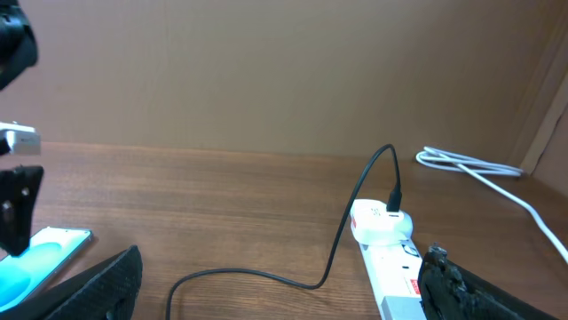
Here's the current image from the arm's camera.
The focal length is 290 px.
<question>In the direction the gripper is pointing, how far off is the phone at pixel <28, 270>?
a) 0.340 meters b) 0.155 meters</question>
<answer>b)</answer>
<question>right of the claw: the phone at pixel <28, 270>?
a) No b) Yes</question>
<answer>a)</answer>
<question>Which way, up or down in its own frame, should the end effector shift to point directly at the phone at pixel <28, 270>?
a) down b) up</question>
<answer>a)</answer>
